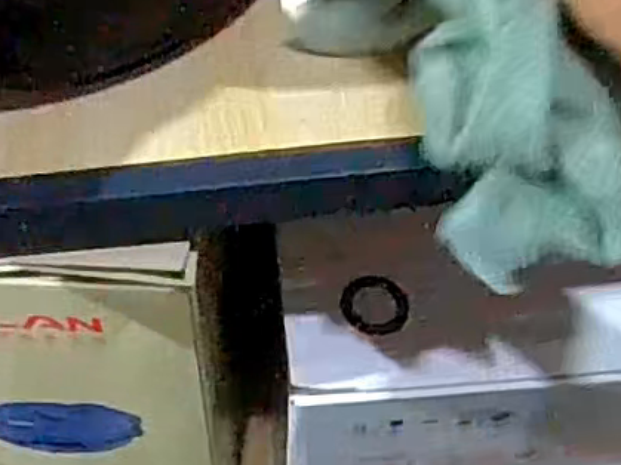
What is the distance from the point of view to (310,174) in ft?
1.265

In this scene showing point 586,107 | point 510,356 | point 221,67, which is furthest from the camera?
point 510,356

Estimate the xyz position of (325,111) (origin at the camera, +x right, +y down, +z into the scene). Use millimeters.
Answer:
(7, -55, 390)

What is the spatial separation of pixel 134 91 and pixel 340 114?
0.098 m

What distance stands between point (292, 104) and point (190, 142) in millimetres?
52

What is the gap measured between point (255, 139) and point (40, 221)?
10.5cm

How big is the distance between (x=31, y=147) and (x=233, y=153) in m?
0.089

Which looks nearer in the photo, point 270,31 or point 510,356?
point 270,31

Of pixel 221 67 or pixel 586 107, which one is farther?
pixel 221 67

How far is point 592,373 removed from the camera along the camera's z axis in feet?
1.682

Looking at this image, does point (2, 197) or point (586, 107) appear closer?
point (586, 107)

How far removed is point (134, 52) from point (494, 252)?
0.622 feet

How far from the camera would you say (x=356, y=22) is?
0.397 m

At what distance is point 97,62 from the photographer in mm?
393

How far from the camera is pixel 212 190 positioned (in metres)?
0.387

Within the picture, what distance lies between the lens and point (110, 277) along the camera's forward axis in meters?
0.399

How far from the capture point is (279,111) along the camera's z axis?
39.3 centimetres

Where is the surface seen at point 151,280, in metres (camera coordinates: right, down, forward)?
(-0.074, 0.022, 0.400)

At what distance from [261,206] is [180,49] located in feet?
0.290

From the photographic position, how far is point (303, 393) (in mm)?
508

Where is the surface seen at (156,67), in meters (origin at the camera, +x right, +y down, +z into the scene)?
(-0.074, -0.080, 0.408)

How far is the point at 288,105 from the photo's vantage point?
0.396 metres

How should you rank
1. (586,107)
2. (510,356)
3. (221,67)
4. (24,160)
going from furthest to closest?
(510,356), (221,67), (24,160), (586,107)
